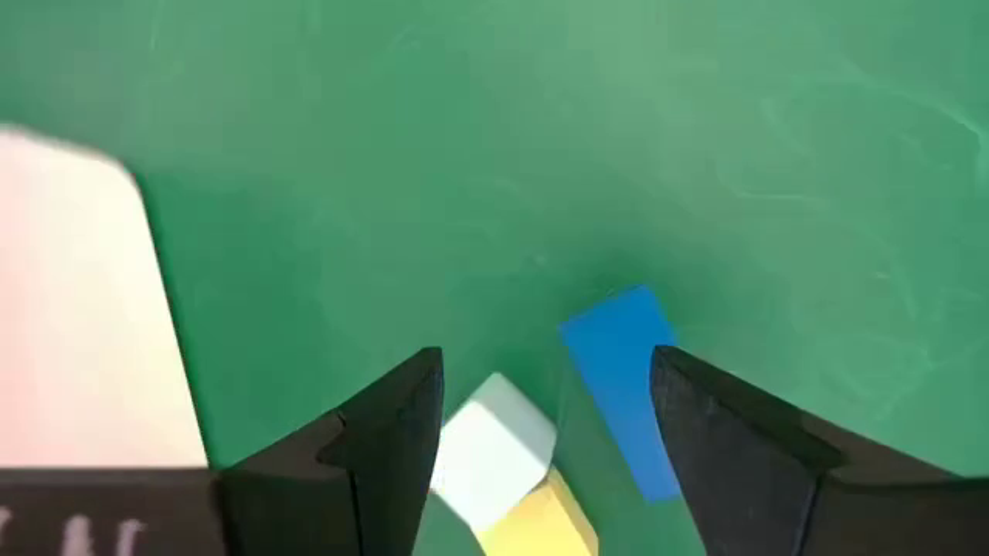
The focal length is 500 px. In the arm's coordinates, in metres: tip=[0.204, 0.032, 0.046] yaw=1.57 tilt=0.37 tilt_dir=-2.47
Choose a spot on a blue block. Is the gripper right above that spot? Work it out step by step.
Blue block: at (612, 337)
Where the gripper would land: (565, 333)
Gap right in the picture ≈ 0.014 m
Gap up in the picture ≈ -0.001 m
Picture right, in the arm's axes = (cos(yaw), sin(yaw)) = (cos(1.57), sin(1.57)) = (0.001, 1.000)
Picture up, in the arm's axes = (-sin(yaw), cos(yaw)) = (-1.000, 0.001)
Move = gap right * picture right + gap up * picture up = 0.014 * (0.001, 1.000) + (-0.001) * (-1.000, 0.001) = (0.001, 0.014) m
New position = tip + move = (0.204, 0.032) + (0.001, 0.014) = (0.205, 0.046) m
Distance to move = sqrt(0.001^2 + 0.014^2) = 0.014 m
Lined up (within 0.02 m)? 0.014 < 0.02, so yes
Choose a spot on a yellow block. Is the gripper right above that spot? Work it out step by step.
Yellow block: at (544, 530)
Where the gripper would land: (565, 333)
Gap right in the picture ≈ -0.005 m
Gap up in the picture ≈ -0.059 m
Picture right, in the arm's axes = (cos(yaw), sin(yaw)) = (cos(1.57), sin(1.57)) = (0.001, 1.000)
Picture up, in the arm's axes = (-sin(yaw), cos(yaw)) = (-1.000, 0.001)
Move = gap right * picture right + gap up * picture up = -0.005 * (0.001, 1.000) + (-0.059) * (-1.000, 0.001) = (0.059, -0.005) m
New position = tip + move = (0.204, 0.032) + (0.059, -0.005) = (0.263, 0.027) m
Distance to move = sqrt(0.059^2 + (-0.005)^2) = 0.059 m
Lined up (within 0.02 m)? 0.059 >= 0.02, so no
